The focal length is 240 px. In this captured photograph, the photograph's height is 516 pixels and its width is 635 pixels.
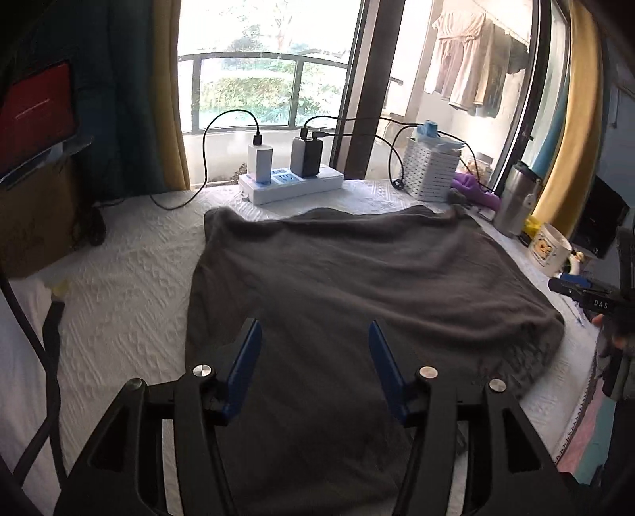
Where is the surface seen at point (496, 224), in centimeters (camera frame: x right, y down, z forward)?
(41.5, -9.0, 44.2)

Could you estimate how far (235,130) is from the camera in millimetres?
1560

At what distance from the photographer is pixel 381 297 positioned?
0.828 feet

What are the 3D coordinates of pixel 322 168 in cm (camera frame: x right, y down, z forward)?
(1.5, -18.4, 45.2)

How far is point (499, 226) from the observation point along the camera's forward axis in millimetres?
434

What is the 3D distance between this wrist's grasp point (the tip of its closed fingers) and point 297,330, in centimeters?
7.9

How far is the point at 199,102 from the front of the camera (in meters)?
1.336

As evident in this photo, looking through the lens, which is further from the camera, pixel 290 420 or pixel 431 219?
pixel 431 219

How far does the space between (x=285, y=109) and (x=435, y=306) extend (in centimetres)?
192.9

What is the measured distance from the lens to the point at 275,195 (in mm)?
375

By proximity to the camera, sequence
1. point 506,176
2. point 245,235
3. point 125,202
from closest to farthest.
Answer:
point 245,235, point 125,202, point 506,176

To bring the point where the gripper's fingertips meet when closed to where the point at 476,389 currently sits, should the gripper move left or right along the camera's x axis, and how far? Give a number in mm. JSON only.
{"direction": "right", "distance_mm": 58}

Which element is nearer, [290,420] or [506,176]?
[290,420]

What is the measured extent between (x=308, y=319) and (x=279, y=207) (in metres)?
0.213

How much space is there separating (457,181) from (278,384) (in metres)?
0.576

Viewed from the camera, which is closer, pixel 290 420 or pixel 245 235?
pixel 290 420

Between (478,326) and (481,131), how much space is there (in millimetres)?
2081

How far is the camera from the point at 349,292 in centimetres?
25.0

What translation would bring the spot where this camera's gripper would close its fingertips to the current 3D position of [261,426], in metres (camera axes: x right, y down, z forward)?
(-0.037, 0.078, 0.008)

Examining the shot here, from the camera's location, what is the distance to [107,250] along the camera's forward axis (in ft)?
0.767

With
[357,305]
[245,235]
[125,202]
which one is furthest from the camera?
[125,202]

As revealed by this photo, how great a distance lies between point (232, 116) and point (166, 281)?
179.5 cm

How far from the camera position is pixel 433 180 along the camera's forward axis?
0.439 meters

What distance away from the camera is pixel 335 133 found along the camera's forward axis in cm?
50.5

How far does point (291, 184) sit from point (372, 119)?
0.854 feet

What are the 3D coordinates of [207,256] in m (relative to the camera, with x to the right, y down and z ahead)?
(-0.115, -0.007, 0.244)

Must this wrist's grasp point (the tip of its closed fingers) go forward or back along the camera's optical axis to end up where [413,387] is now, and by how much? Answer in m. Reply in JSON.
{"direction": "back", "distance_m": 0.061}
